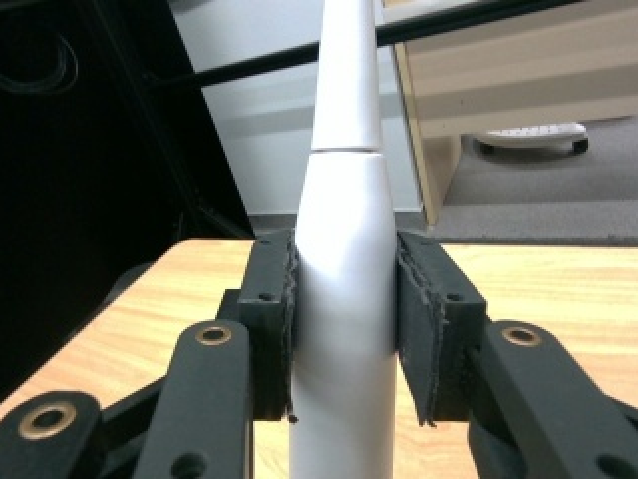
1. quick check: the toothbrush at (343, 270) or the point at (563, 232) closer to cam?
the toothbrush at (343, 270)
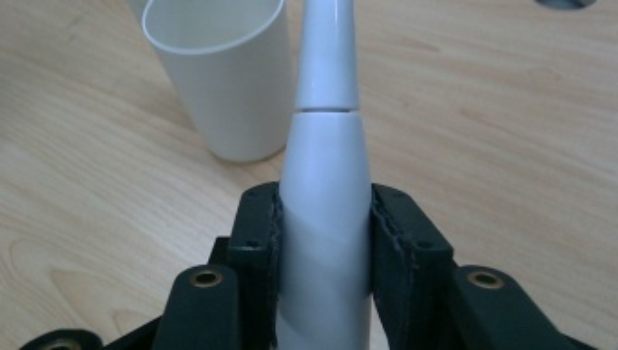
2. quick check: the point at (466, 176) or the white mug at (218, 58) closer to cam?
the white mug at (218, 58)
